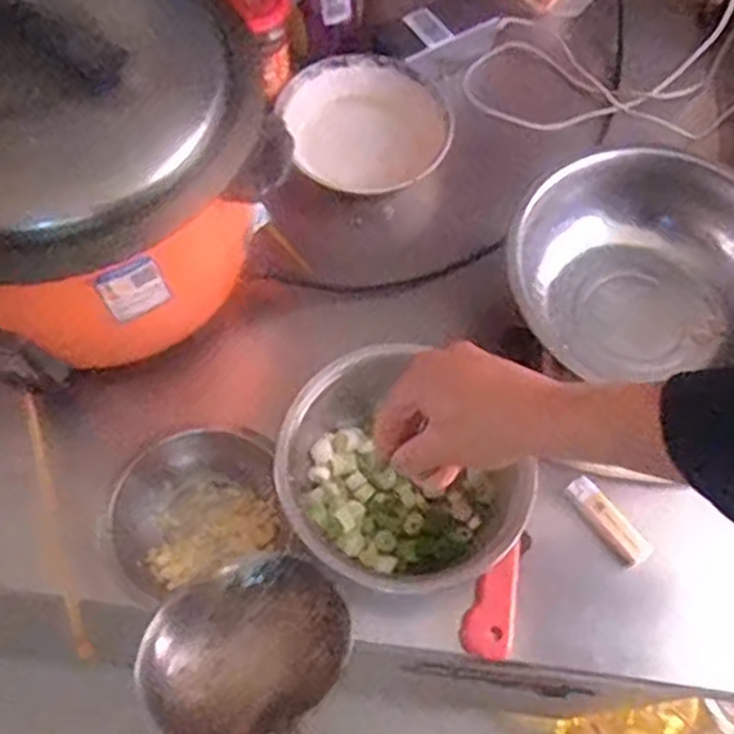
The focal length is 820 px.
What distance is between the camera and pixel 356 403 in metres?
0.691

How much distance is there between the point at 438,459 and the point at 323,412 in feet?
0.510

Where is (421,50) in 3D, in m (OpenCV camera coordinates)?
(0.056, -0.322, 0.842)

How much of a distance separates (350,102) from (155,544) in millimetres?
445

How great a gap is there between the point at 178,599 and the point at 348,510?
0.156 meters

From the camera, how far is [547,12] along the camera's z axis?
857 mm

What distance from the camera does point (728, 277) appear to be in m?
0.701

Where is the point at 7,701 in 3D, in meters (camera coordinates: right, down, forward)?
(-0.580, 0.538, 1.314)

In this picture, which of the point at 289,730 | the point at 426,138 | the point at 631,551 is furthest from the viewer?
the point at 426,138

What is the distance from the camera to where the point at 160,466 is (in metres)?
0.636

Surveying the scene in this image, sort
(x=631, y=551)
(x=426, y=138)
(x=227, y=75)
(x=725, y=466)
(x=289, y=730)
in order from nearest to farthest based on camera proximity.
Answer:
(x=725, y=466) → (x=289, y=730) → (x=227, y=75) → (x=631, y=551) → (x=426, y=138)

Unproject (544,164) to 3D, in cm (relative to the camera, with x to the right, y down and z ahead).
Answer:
(18.2, -20.9, 84.8)

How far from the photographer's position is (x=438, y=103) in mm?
804

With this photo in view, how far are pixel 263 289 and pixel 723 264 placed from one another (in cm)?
40.3

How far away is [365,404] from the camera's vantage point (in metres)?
0.692

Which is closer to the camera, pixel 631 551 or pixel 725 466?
pixel 725 466

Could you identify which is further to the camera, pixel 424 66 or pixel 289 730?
pixel 424 66

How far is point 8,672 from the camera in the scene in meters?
1.313

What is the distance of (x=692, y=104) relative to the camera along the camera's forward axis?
0.916m

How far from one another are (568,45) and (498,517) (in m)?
0.520

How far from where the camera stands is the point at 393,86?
0.796 meters

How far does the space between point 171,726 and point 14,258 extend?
0.307 metres

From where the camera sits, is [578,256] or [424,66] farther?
[424,66]
